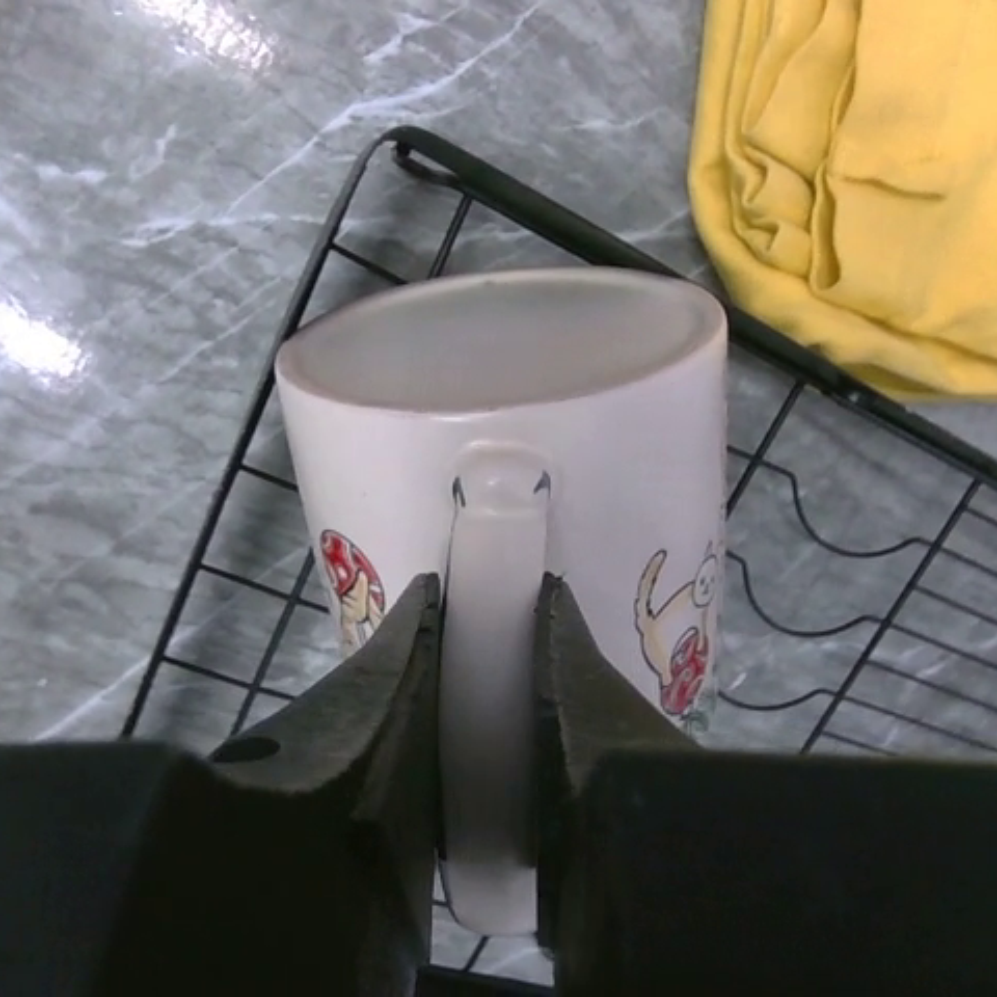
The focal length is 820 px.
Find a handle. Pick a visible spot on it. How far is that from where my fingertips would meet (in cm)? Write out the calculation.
Where the fingertips would meet: pixel (491, 595), depth ≈ 14.9 cm
Handle: pixel (501, 482), depth ≈ 14.2 cm
Forward = object depth − fingertip depth = 14.2 − 14.9 = -0.7 cm
Right of the fingertips ≈ 0.2 cm
Down from the fingertips ≈ -2.0 cm
Total distance = √(forward² + right² + down²) = √((-0.7)² + 0.2² + (-2.0)²) = 2.1 cm
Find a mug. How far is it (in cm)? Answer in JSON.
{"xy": [497, 430], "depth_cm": 14.6}
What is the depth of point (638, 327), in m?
0.180
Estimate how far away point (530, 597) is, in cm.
13.2
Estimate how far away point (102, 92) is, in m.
0.227
